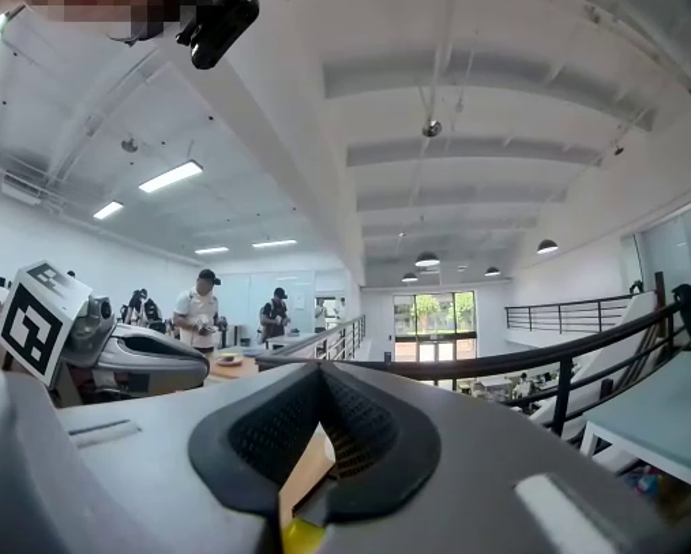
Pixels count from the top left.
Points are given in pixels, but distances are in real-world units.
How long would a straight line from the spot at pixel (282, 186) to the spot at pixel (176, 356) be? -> The segment joining the spot at pixel (282, 186) and the spot at pixel (176, 356) has a length of 4.9ft.
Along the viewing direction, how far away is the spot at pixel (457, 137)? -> Along the camera's viewing axis, the spot at pixel (457, 137) is 8.8ft out.
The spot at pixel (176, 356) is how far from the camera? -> The spot at pixel (176, 356) appears at a camera distance of 0.5ft.
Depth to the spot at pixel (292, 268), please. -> The depth of the spot at pixel (292, 268) is 19.0ft.
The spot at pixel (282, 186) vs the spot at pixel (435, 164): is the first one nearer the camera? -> yes
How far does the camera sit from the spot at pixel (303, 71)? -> The camera sees the spot at pixel (303, 71) at a depth of 3.9ft.
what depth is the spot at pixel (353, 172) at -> The z-distance from the camera to the spot at pixel (353, 172) is 11.6ft.
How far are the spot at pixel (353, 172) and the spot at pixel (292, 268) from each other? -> The vector from the spot at pixel (353, 172) to the spot at pixel (292, 268) has a length of 10.8ft.
